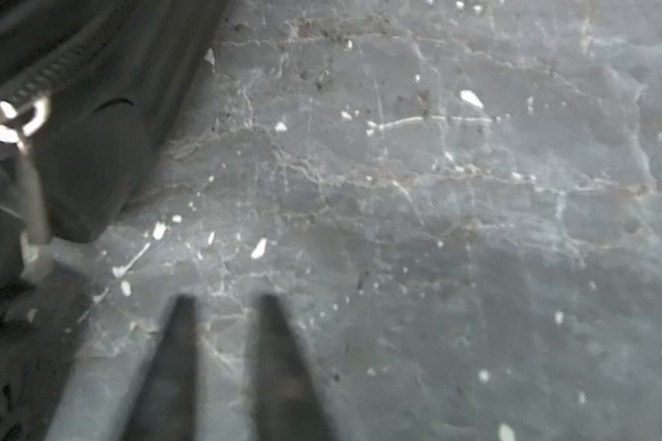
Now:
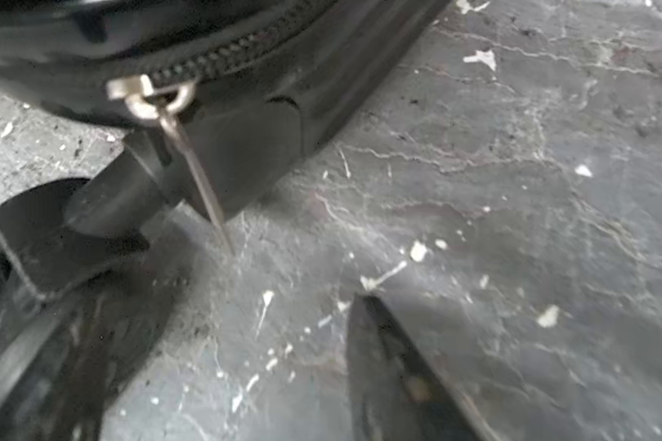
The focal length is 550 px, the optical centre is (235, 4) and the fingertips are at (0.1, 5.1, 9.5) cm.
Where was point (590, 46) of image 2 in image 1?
[283, 27]
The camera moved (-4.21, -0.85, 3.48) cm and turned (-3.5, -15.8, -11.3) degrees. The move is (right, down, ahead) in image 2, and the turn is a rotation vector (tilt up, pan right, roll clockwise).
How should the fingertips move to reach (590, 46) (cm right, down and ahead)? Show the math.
Match in image 1: (283, 27)
Lens distortion: small
Corrected for the turn = (283, 27) rotated by (3.5, 15.8, 11.3) degrees = (440, 19)
Shift in x = 440 - 590 = -150 px
Pixels from centre = 440 - 235 = 205 px
Depth = (focal length × move right - pixels from centre × move ahead) / shift = (550 × (-4.21) - 205 × 3.48) / (-150) = (-2315.5 - 713.4) / (-150) = -3028.9 / (-150) = 20.2 cm
Right of the camera ≈ 13.1 cm
Down from the camera ≈ 1.4 cm
Offset = (right, down, depth) - fingertips = (13.1, 1.4, 20.2) - (0.1, 5.1, 9.5) = (13.0, -3.7, 10.7) cm
Between the fingers? no
